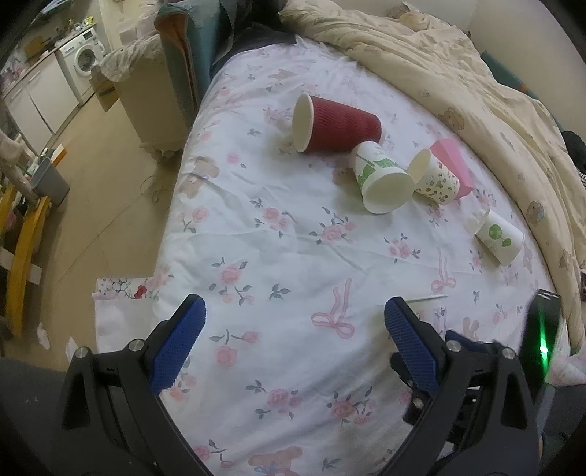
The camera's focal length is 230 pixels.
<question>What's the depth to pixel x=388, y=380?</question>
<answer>~7.6 in</answer>
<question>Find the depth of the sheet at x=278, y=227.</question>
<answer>~10.2 in</answer>
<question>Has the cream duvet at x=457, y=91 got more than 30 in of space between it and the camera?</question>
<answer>No</answer>
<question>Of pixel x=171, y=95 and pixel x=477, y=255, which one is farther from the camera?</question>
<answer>Pixel x=171, y=95</answer>
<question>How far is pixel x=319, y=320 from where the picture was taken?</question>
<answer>~8.5 in</answer>
